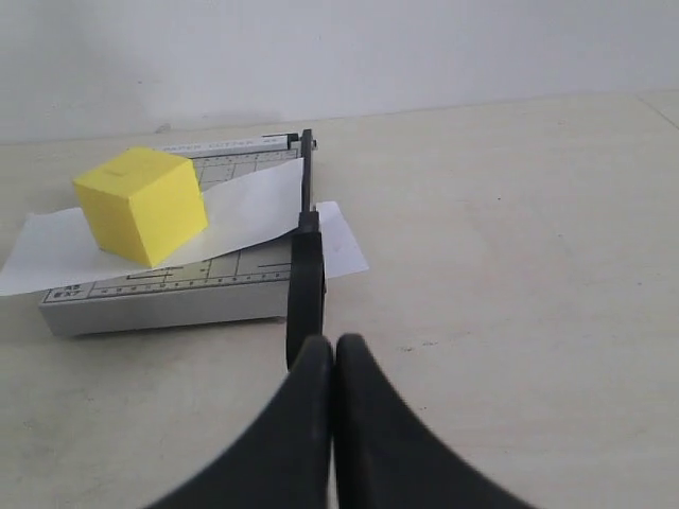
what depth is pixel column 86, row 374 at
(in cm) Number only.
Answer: 35.9
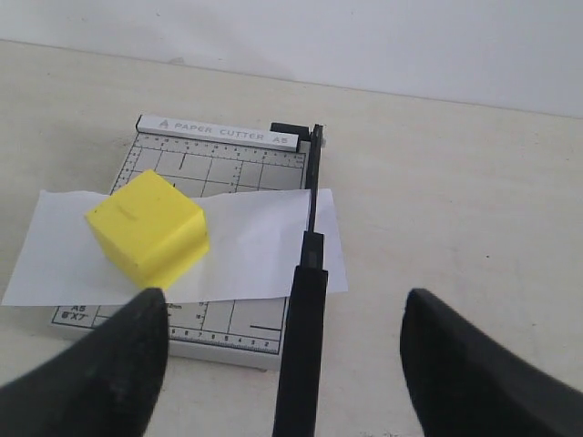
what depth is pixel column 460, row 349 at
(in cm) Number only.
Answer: 8.8
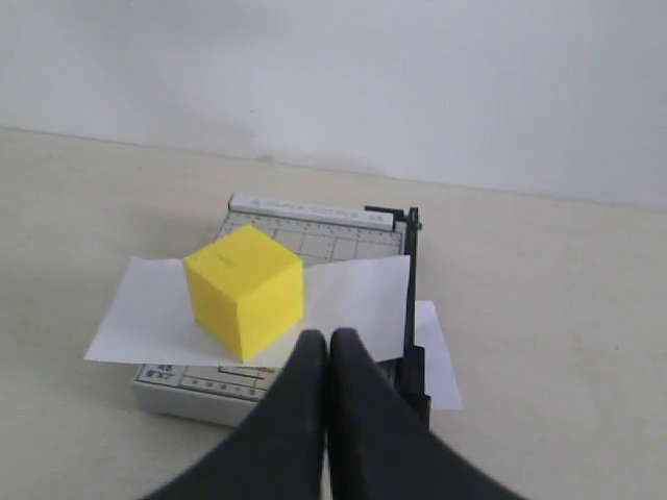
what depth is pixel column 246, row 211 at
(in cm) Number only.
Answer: 51.1
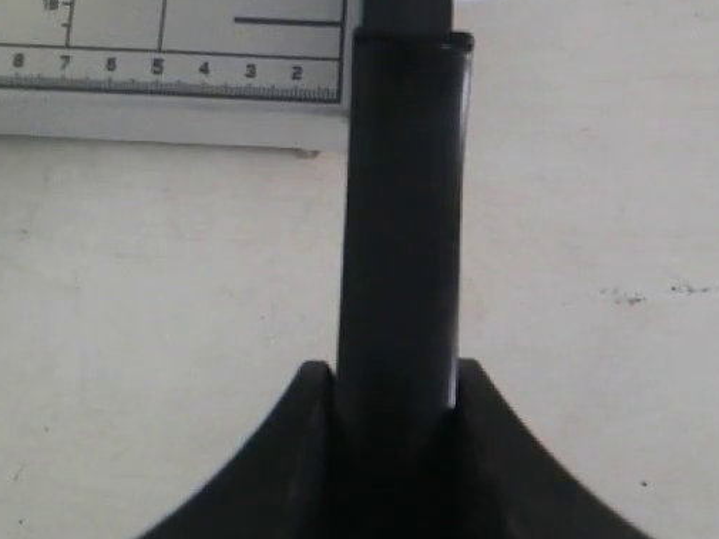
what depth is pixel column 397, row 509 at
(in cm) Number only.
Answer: 9.6
